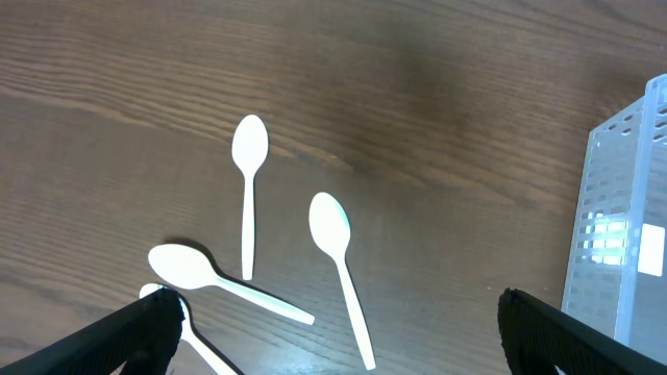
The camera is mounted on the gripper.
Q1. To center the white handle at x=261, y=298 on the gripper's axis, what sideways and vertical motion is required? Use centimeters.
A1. Shift 7.1 centimeters to the left and 16.5 centimeters down.

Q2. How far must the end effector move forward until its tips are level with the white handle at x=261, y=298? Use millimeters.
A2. Approx. 173 millimeters.

